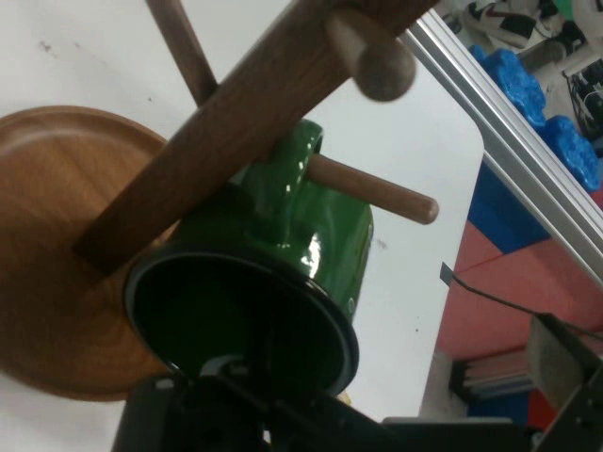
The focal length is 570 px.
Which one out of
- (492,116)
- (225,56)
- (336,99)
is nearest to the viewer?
(225,56)

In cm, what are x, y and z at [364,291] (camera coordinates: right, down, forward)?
(4.5, 4.8, 41.2)

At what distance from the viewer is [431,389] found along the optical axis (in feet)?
4.129

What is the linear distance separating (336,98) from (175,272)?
0.934 feet

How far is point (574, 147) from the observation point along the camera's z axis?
926 mm

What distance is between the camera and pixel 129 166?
12.52 inches

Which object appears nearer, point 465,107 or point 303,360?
point 303,360

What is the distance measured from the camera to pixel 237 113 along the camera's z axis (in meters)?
0.177

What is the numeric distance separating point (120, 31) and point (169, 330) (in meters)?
0.216

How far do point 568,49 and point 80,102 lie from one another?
1738 mm

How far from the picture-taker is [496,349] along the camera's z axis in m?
1.250

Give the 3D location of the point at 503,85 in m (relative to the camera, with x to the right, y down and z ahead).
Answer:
(0.297, -0.207, 0.846)

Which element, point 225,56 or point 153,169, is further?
point 225,56

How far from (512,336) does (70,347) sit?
1091 mm

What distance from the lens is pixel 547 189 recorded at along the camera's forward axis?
84.5 centimetres

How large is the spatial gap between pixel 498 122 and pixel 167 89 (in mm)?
555

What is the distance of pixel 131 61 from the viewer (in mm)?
360

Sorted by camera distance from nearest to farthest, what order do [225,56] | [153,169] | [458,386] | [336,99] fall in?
1. [153,169]
2. [225,56]
3. [336,99]
4. [458,386]

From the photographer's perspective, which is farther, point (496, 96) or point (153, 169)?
point (496, 96)

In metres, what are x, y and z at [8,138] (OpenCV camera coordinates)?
(-0.142, -0.042, 0.278)

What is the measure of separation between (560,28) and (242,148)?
6.283ft

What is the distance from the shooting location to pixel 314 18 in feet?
0.484

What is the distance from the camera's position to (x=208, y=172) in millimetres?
200
